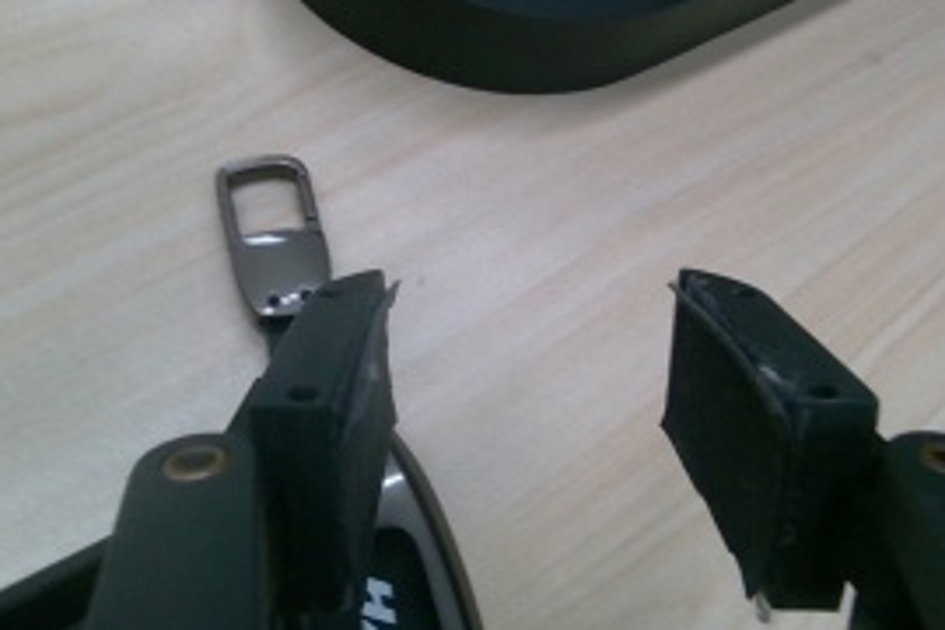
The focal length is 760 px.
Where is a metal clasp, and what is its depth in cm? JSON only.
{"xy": [281, 257], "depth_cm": 16.8}
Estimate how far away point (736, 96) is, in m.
0.224
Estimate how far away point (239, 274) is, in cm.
16.3
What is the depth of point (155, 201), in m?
0.172
